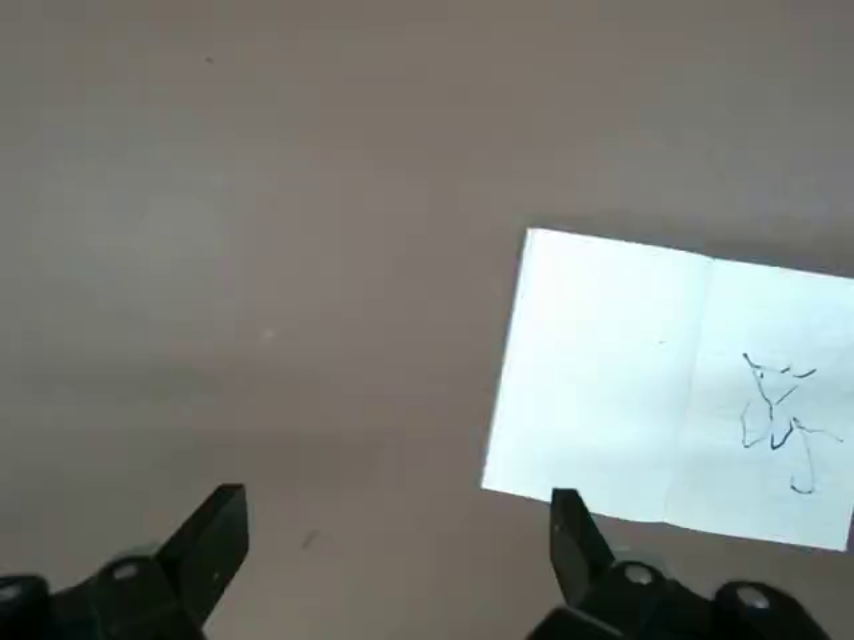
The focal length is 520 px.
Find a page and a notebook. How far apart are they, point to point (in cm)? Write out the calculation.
Page: pixel (591, 406), depth ≈ 40.4 cm
Notebook: pixel (677, 387), depth ≈ 39.7 cm
Difference across the image ≈ 6.6 cm
Depth difference = 40.4 - 39.7 = 0.7 cm
Total distance = sqrt(difference across the image^2 + depth difference^2) = sqrt(6.6^2 + 0.7^2) = 6.6 cm
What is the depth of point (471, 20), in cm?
39.7
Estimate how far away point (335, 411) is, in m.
0.42
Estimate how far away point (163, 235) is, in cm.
42.3
